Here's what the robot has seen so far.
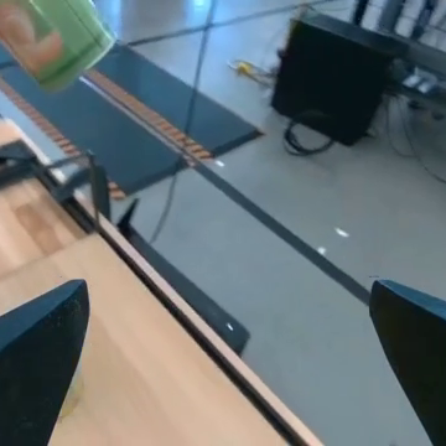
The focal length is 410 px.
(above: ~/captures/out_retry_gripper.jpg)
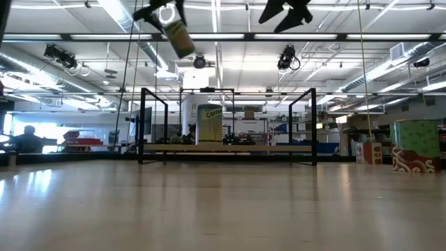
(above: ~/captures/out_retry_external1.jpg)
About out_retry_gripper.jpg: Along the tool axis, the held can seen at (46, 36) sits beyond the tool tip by 19 centimeters.
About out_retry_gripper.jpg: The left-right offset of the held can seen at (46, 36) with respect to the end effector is 11 centimeters left.
